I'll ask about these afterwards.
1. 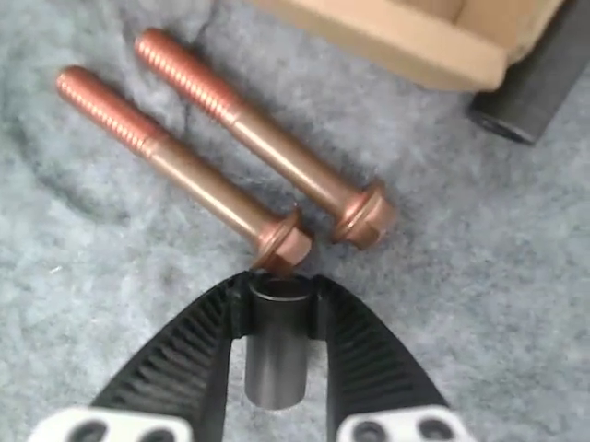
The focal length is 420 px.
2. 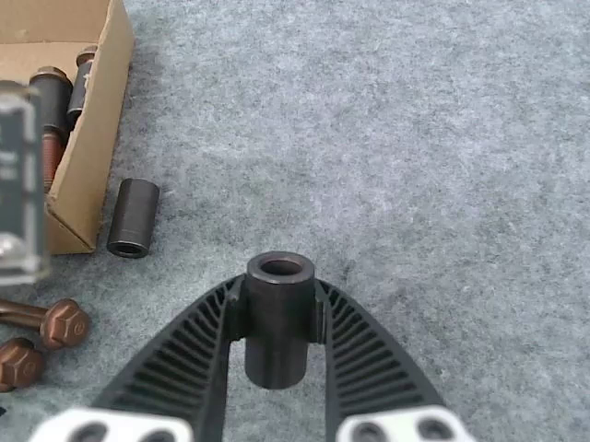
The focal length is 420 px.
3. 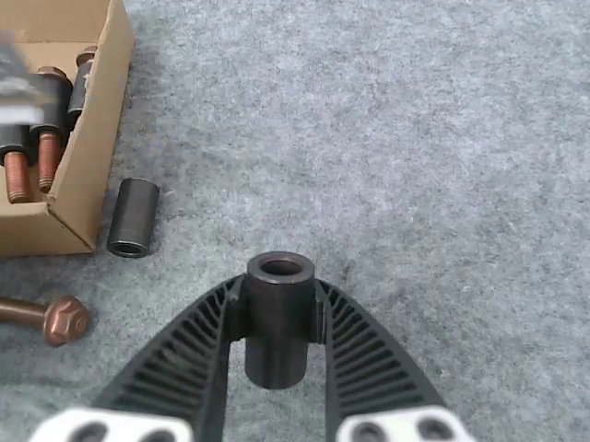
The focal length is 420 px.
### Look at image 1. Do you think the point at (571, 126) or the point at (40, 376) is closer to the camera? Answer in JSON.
{"value": "point at (571, 126)"}

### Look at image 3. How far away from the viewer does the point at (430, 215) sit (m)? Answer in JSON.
{"value_m": 0.231}

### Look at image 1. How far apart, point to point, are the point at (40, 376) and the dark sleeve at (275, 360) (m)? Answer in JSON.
{"value_m": 0.085}

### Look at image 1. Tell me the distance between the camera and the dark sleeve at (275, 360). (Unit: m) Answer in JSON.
{"value_m": 0.117}

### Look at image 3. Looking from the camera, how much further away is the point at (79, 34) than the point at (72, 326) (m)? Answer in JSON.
{"value_m": 0.093}

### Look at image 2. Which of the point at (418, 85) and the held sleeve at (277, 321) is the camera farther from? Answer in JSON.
{"value": "point at (418, 85)"}

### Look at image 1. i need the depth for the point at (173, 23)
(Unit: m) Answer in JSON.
{"value_m": 0.115}

